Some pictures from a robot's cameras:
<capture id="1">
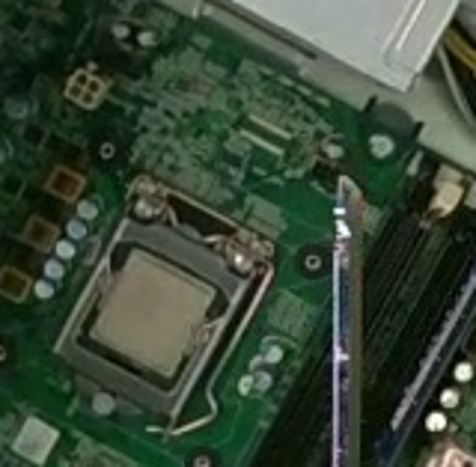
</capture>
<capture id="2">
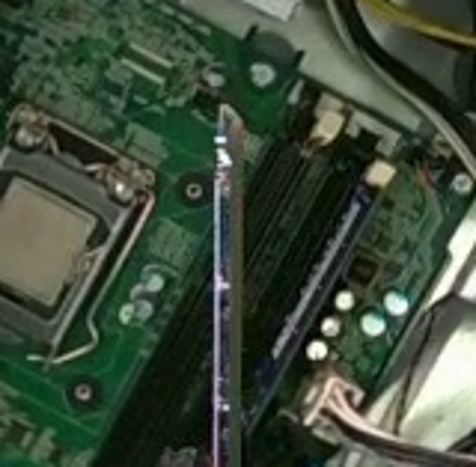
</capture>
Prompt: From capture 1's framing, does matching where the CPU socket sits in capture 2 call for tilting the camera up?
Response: no

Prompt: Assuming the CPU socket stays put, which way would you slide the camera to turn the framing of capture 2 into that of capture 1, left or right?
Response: left

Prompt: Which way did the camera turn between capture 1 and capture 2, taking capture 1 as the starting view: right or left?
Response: right

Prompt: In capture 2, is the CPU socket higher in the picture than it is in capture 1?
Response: yes

